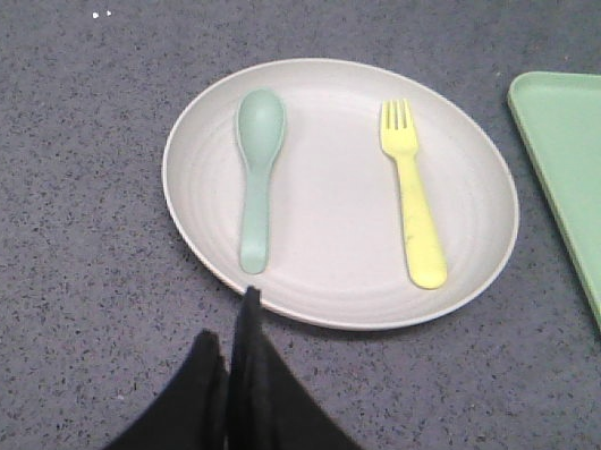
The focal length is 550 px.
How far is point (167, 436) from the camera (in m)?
0.08
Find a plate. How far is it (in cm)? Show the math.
Pixel: (335, 274)
Edges: (164, 159), (516, 229)
Size in pixels = √((516 - 164)² + (229 - 159)²) = 359 px
Actual size ≈ 22.3 cm
Distance from the camera = focal length × actual size / size in pixels = 550 × 22.3 / 359 = 34.2 cm
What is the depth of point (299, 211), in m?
0.38
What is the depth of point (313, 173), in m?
0.40
